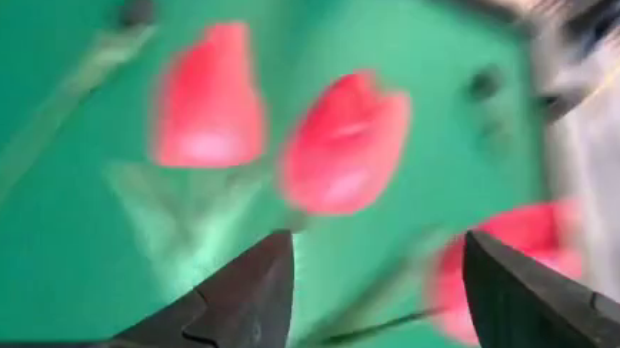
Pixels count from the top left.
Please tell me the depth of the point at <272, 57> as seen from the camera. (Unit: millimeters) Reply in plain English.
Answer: The point at <272, 57> has a depth from the camera of 591mm.
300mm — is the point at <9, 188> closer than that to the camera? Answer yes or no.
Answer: no
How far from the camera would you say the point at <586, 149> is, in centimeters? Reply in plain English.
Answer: Along the camera's viewing axis, the point at <586, 149> is 226.6cm out.
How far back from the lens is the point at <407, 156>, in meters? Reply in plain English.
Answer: The distance from the camera to the point at <407, 156> is 0.592m.
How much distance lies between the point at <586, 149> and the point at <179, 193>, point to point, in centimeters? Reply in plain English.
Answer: The direct distance between the point at <586, 149> and the point at <179, 193> works out to 237.9cm.
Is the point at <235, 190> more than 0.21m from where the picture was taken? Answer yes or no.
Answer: yes
